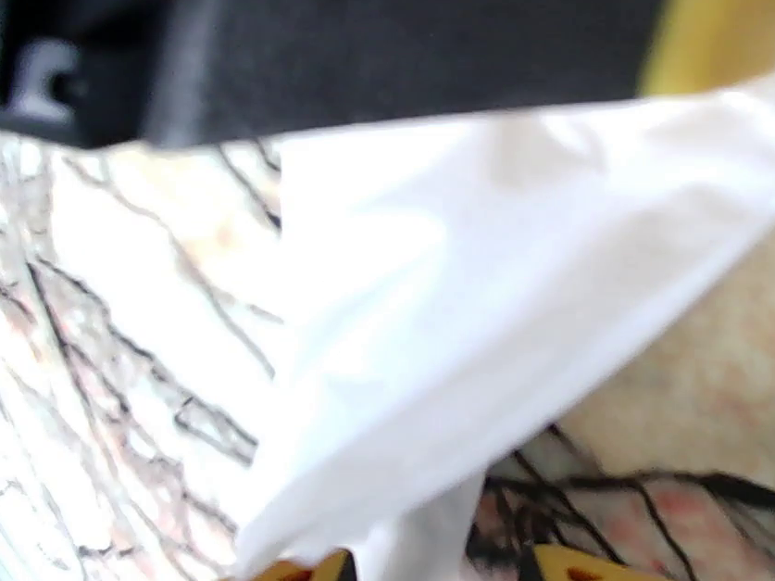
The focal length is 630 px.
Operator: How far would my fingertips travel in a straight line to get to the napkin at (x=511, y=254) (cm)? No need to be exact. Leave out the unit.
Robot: 5
